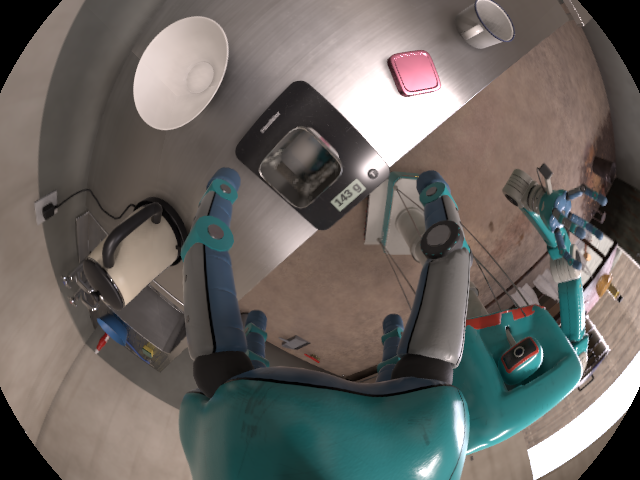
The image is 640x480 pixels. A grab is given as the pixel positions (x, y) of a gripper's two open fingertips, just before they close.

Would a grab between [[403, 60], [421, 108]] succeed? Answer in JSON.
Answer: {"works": false, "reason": "finger_hits_object"}

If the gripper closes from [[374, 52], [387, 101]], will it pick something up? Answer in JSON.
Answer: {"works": false, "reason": "misses"}

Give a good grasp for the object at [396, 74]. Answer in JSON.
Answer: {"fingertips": [[399, 51], [425, 97]]}

